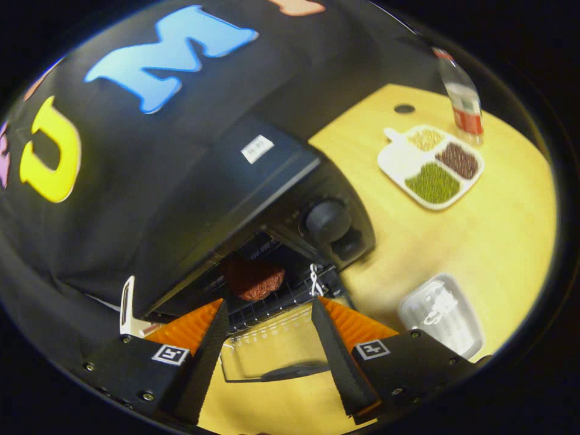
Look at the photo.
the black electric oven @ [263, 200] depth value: 14 cm
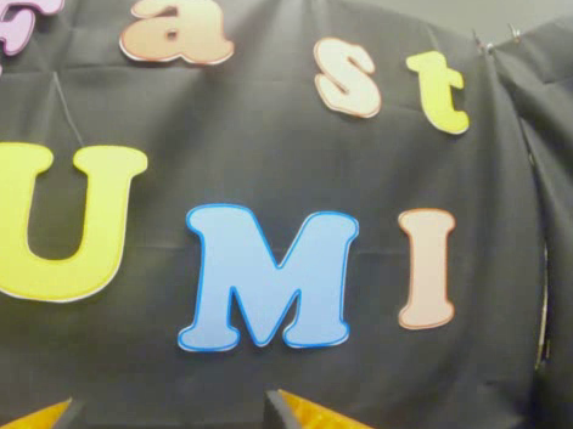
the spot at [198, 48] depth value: 78 cm
